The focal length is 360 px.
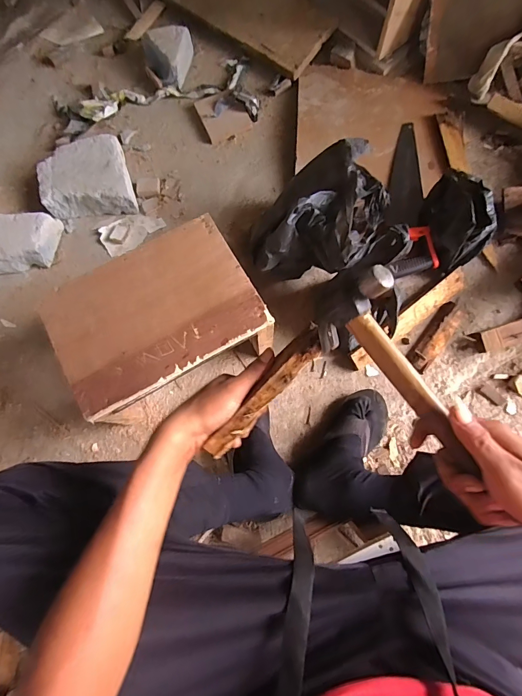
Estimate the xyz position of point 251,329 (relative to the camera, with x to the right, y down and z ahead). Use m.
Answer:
(-0.016, -0.030, 0.574)

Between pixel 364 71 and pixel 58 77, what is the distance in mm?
827

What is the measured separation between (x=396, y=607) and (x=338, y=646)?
0.07 metres

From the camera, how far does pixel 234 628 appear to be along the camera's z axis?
37.6cm

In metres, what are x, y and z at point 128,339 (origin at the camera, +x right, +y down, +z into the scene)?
(-0.210, -0.014, 0.573)

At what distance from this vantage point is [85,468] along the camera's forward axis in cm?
44.2

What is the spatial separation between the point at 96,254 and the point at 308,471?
2.212 feet

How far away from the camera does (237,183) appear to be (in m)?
0.89

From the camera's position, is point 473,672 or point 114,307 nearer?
point 473,672

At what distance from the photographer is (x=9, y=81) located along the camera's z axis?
3.205 feet

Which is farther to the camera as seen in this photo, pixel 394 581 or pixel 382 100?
pixel 382 100

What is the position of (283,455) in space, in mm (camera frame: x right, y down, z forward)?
(45, 217, 729)

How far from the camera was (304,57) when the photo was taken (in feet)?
3.04

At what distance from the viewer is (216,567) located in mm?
394

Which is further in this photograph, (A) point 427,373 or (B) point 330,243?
(A) point 427,373

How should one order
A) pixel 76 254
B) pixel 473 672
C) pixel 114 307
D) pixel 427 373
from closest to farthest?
pixel 473 672, pixel 114 307, pixel 427 373, pixel 76 254

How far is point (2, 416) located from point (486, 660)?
896mm

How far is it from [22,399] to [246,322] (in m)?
0.55

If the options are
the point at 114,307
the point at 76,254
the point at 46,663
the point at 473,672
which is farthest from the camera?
the point at 76,254

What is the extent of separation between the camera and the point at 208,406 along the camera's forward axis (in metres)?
0.37

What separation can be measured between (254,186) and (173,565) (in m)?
0.81

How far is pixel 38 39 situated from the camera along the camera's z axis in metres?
1.03

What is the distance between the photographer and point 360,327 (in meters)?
0.33
